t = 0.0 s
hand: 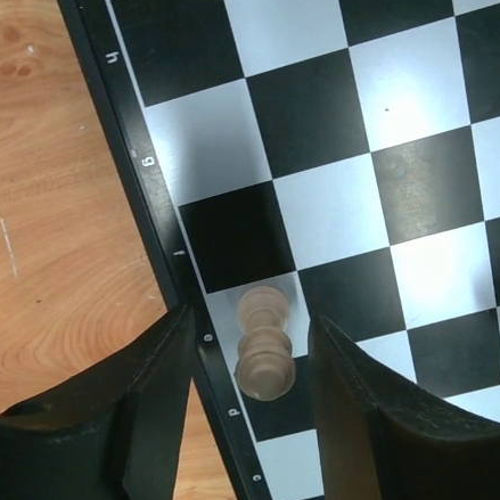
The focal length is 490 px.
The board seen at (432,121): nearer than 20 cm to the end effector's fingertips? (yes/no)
Yes
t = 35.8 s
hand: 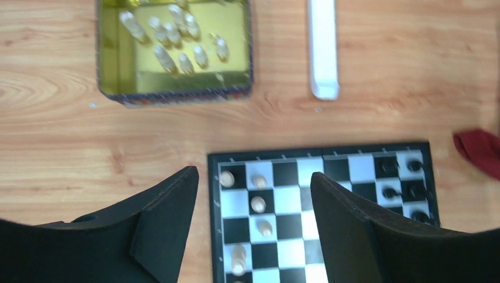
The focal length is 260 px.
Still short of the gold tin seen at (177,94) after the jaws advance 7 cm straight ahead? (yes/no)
Yes
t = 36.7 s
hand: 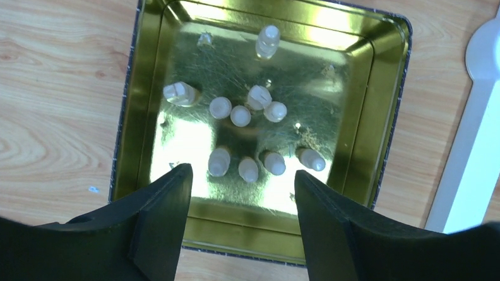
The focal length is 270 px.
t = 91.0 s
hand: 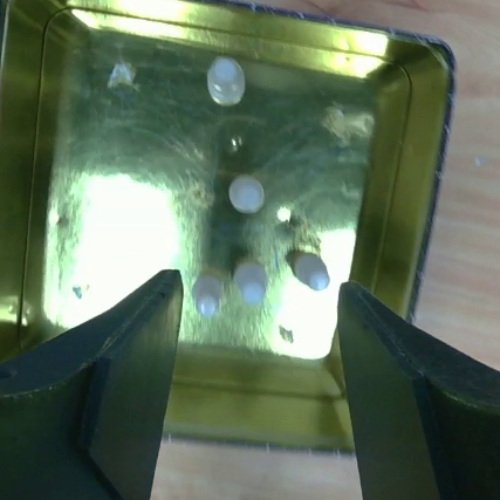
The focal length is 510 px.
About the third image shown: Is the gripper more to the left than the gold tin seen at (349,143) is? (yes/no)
Yes
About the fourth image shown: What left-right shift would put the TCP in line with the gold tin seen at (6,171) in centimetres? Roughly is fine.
left: 10
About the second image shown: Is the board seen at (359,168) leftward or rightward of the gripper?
right
